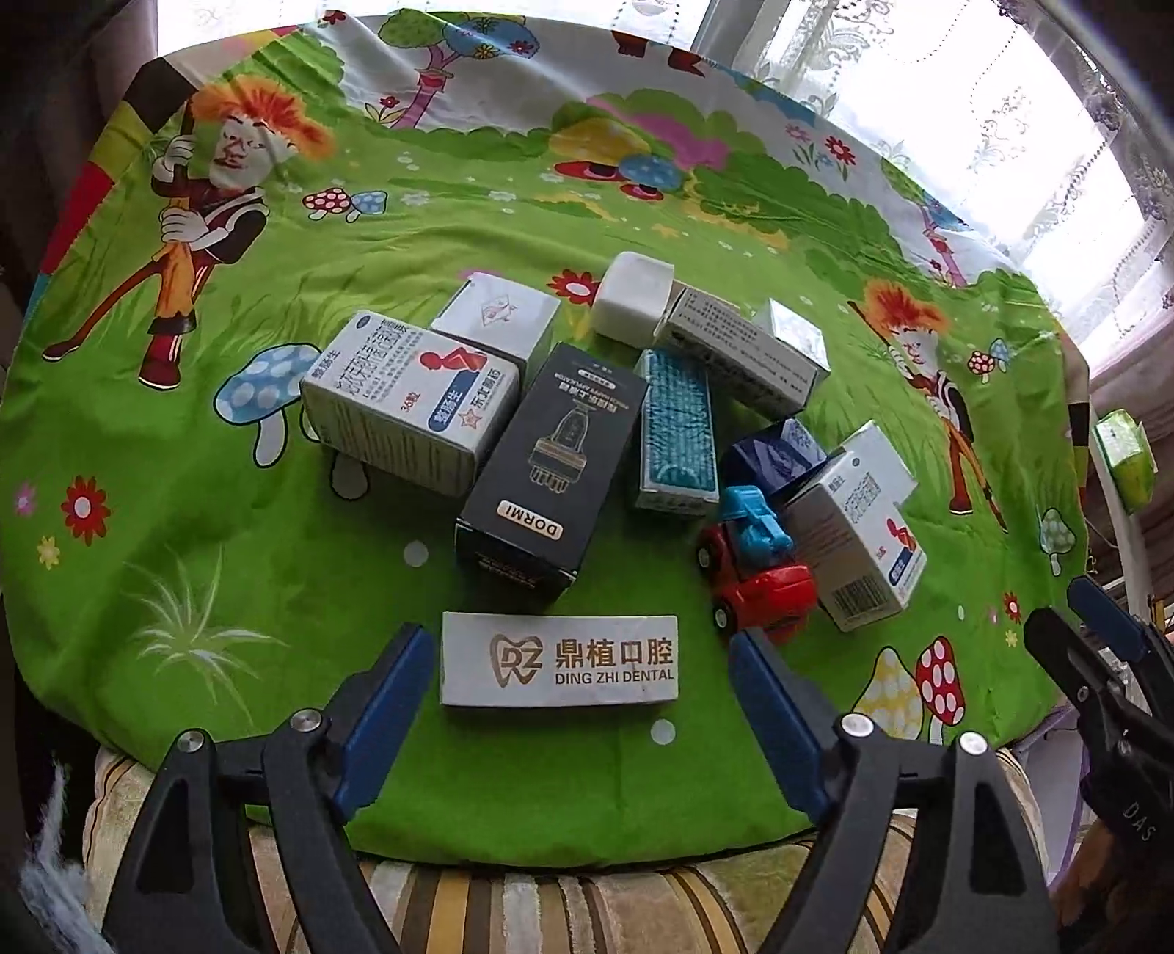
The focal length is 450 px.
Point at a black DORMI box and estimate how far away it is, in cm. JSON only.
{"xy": [536, 501], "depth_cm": 13.2}
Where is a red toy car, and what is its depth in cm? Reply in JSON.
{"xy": [776, 597], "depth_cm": 14.8}
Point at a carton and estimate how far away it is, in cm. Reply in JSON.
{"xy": [413, 402], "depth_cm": 13.3}
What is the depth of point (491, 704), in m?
0.126
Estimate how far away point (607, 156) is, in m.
0.310
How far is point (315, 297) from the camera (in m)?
0.188
